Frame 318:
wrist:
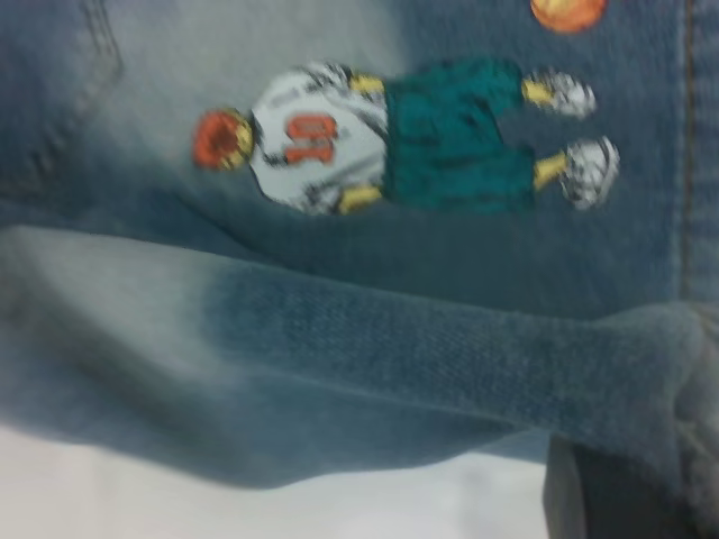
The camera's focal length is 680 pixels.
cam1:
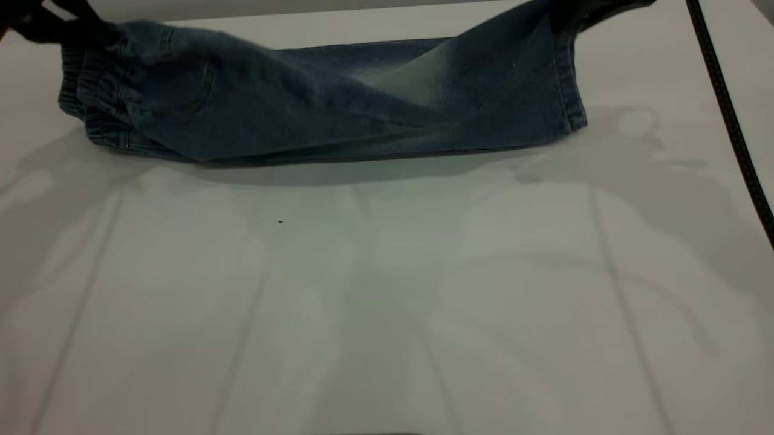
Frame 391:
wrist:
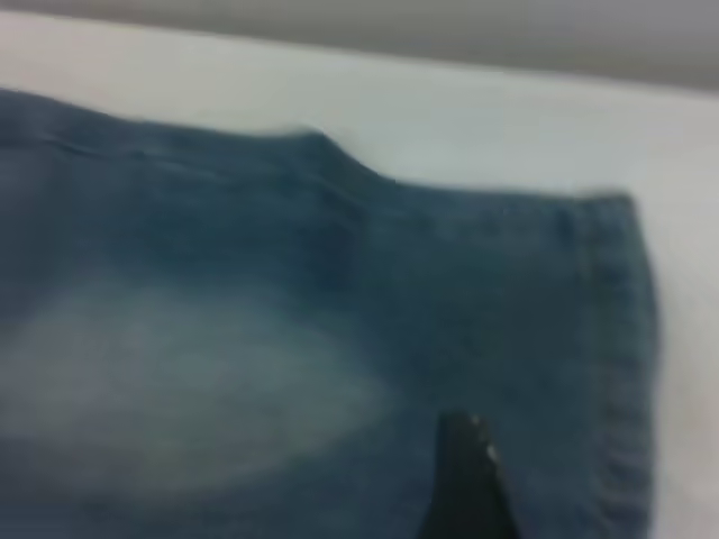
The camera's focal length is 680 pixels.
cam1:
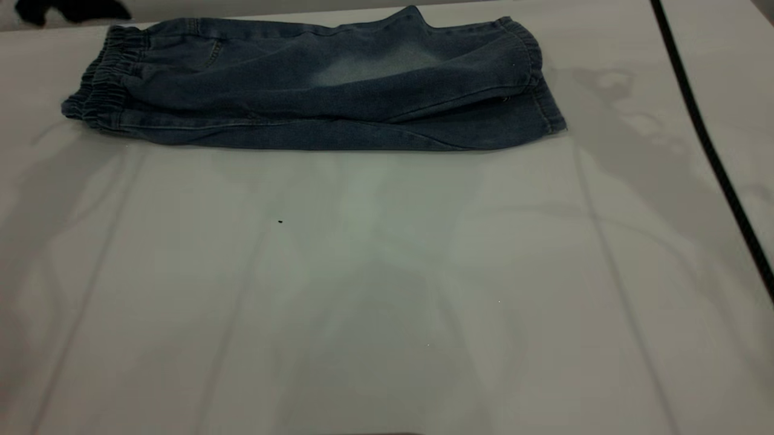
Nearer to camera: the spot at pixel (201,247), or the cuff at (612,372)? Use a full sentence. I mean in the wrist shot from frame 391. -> In the depth comparison of the spot at pixel (201,247) and the cuff at (612,372), the closer one is the cuff at (612,372).
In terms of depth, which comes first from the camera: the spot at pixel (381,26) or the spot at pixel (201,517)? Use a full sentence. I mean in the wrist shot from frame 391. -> Of the two, the spot at pixel (381,26) and the spot at pixel (201,517), the one nearest the camera is the spot at pixel (201,517).
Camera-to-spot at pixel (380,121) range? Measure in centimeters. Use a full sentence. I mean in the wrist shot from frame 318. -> Looking through the camera, the spot at pixel (380,121) is about 28.4 centimeters away.
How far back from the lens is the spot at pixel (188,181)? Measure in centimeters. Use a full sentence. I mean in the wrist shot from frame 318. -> The spot at pixel (188,181) appears at a camera distance of 30.3 centimeters.
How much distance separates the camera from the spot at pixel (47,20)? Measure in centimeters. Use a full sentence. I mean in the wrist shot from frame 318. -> Judging by eye, the spot at pixel (47,20) is 32.2 centimeters from the camera.
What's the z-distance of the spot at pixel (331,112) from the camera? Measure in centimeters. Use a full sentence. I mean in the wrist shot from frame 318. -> The spot at pixel (331,112) appears at a camera distance of 28.9 centimeters.
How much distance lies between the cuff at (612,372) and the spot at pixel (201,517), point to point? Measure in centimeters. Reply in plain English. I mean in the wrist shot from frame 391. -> Straight-line distance, the cuff at (612,372) to the spot at pixel (201,517): 16.2 centimeters.
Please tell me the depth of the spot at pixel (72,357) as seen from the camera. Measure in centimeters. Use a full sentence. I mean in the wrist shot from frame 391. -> The range from the camera to the spot at pixel (72,357) is 28.6 centimeters.
